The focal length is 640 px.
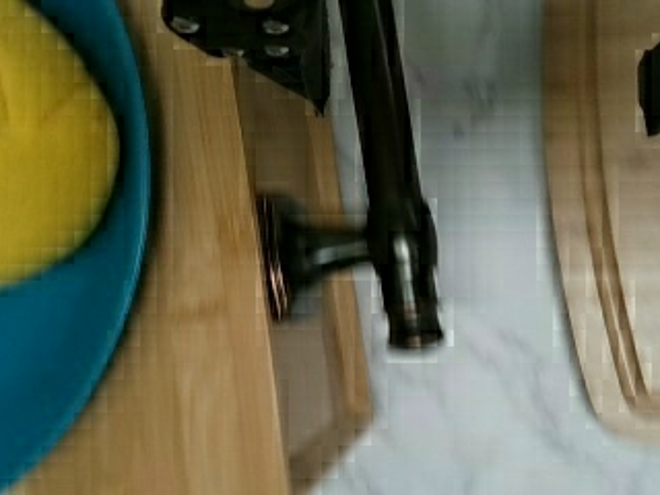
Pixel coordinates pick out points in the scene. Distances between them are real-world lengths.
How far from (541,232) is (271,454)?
0.18 m

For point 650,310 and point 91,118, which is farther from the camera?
point 650,310

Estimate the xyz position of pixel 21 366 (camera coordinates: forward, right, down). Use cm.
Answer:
(23.5, -11.1, 4.3)

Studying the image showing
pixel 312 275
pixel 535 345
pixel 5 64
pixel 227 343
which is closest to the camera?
pixel 5 64

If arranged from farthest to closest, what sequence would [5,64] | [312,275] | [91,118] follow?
[312,275] → [91,118] → [5,64]

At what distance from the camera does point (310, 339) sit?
0.905ft

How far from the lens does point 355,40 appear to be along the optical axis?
254mm

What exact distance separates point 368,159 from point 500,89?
0.11 m

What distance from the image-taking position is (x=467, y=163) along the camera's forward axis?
328mm

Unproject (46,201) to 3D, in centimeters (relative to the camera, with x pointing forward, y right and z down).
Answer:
(18.2, -7.9, -1.3)

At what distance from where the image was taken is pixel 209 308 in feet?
0.73

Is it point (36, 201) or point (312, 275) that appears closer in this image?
point (36, 201)

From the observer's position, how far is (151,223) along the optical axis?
9.05 inches

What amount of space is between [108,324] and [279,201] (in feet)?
0.27

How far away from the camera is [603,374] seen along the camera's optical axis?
0.29 m

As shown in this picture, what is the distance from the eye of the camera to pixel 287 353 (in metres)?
0.25

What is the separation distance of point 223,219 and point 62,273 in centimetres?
6.3

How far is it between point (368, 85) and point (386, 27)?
24mm

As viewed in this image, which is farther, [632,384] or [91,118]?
[632,384]

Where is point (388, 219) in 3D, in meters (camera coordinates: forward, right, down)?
(0.247, 0.023, -0.011)

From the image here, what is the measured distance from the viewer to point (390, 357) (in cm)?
33.9

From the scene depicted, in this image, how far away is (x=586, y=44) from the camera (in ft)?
0.97

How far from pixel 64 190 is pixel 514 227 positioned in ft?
0.71
